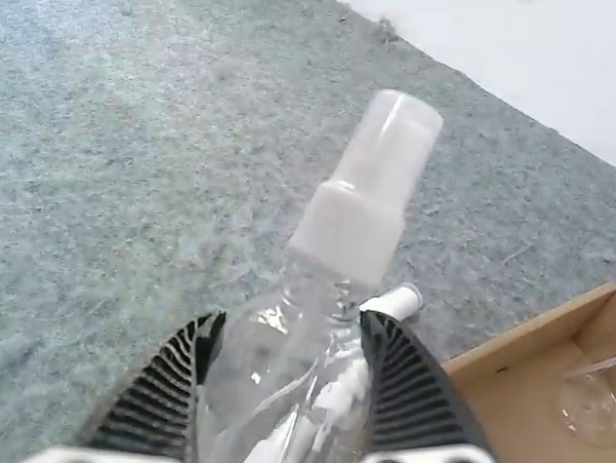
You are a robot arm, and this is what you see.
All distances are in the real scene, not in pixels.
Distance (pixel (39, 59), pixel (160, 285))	23.5 cm
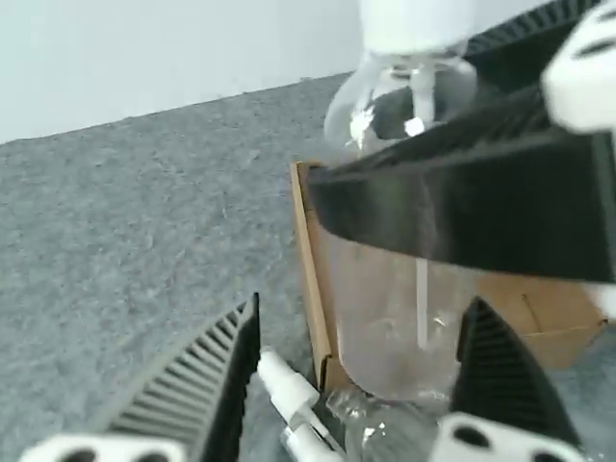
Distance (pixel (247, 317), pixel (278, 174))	23.6 cm
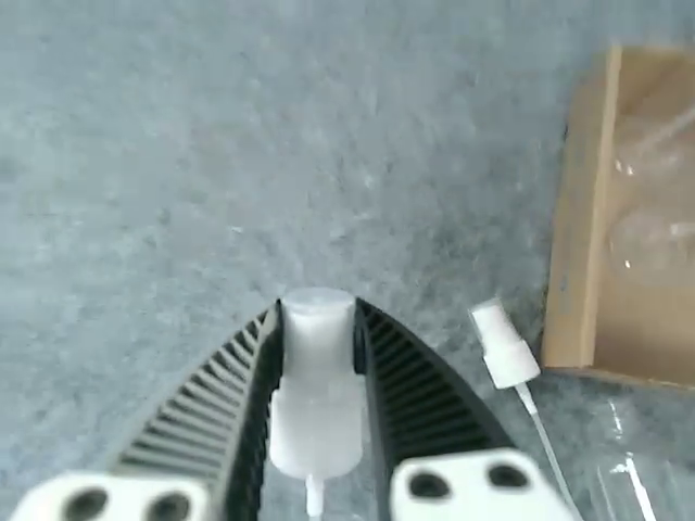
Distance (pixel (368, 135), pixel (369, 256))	6.8 cm
